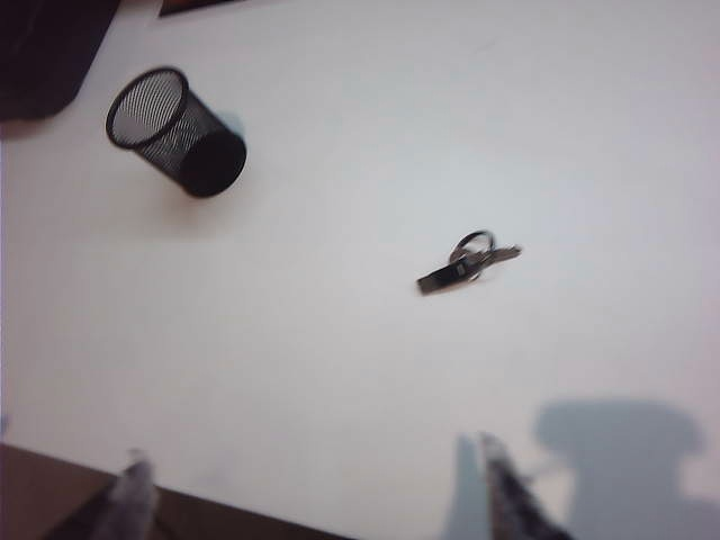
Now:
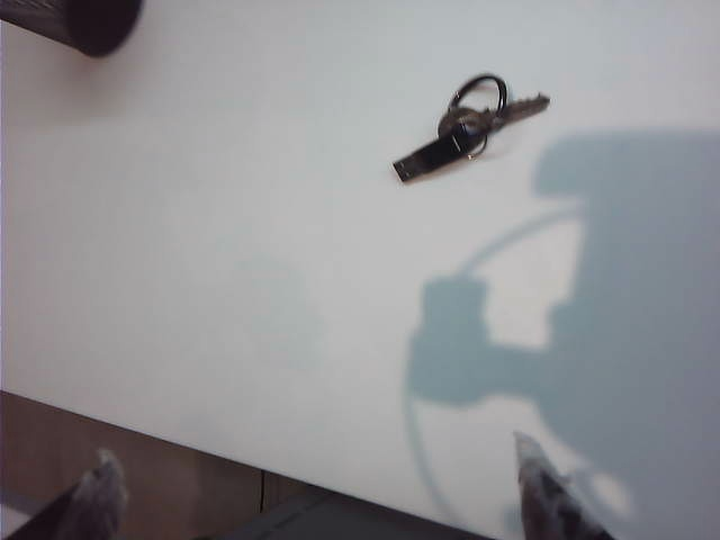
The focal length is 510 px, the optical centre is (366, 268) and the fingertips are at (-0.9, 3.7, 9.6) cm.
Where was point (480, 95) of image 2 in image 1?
[477, 243]
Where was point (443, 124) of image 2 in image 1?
[452, 257]
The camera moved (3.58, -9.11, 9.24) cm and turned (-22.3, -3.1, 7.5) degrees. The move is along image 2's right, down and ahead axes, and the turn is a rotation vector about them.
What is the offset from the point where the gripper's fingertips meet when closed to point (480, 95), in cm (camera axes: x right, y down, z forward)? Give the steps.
Match in image 1: (477, 243)
Lens distortion: small
Corrected for the turn = (477, 243) rotated by (22.3, 3.1, -7.5) degrees = (502, 9)
Disparity in y = 9 - 95 = -86 px
Pixels from centre = 9 - 268 = -259 px
Depth = (focal length · move down - pixels from centre · move ahead) / disparity = (510 · (-9.11) - (-259) · 9.24) / (-86) = (-4646.1 - (-2393.16)) / (-86) = -2252.94 / (-86) = 26.2 cm
Right of the camera = (x - centre x) · depth / focal length = (480 - 366) · 26.2 / 510 = 5.9 cm
Down from the camera = (y - centre y) · depth / focal length = (95 - 268) · 26.2 / 510 = -8.9 cm
From the fingertips = (right, down, depth) - fingertips = (5.9, -8.9, 26.2) - (-0.9, 3.7, 9.6) = (6.8, -12.6, 16.6) cm
Between the fingers? no
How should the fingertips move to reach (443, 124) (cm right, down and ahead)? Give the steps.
Match in image 1: (452, 257)
Lens distortion: small
Corrected for the turn = (452, 257) rotated by (22.3, 3.1, -7.5) degrees = (474, 30)
Disparity in y = 30 - 124 = -94 px
Pixels from centre = 30 - 268 = -238 px
Depth = (focal length · move down - pixels from centre · move ahead) / disparity = (510 · (-9.11) - (-238) · 9.24) / (-94) = (-4646.1 - (-2199.12)) / (-94) = -2446.98 / (-94) = 26.0 cm
Right of the camera = (x - centre x) · depth / focal length = (443 - 366) · 26.0 / 510 = 3.9 cm
Down from the camera = (y - centre y) · depth / focal length = (124 - 268) · 26.0 / 510 = -7.3 cm
From the fingertips = (right, down, depth) - fingertips = (3.9, -7.3, 26.0) - (-0.9, 3.7, 9.6) = (4.8, -11.0, 16.4) cm
Between the fingers? no
